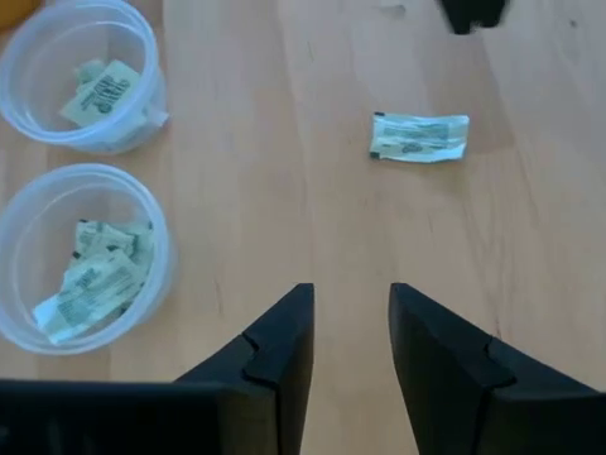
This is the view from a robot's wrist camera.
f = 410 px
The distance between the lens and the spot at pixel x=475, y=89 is 28 centimeters.
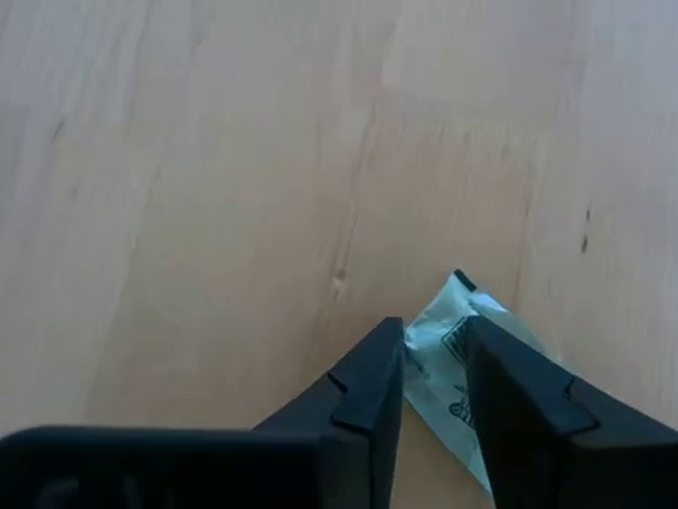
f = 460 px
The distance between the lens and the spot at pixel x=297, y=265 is 10 centimeters.
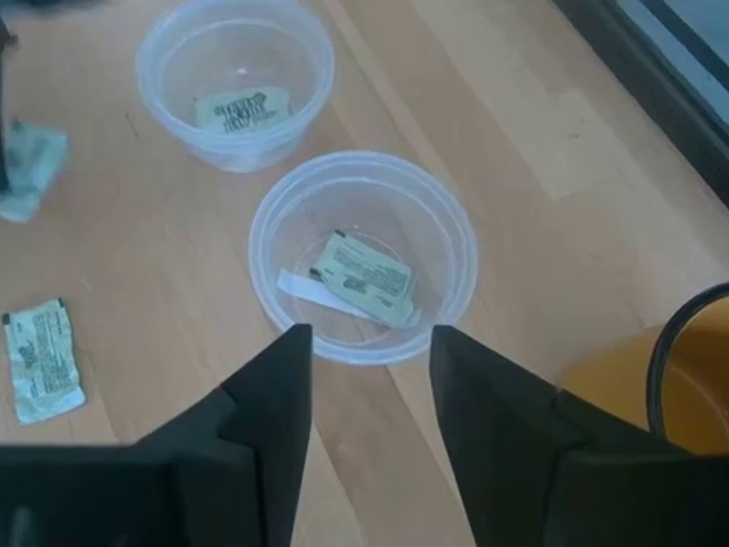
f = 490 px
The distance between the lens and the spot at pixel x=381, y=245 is 28 centimeters.
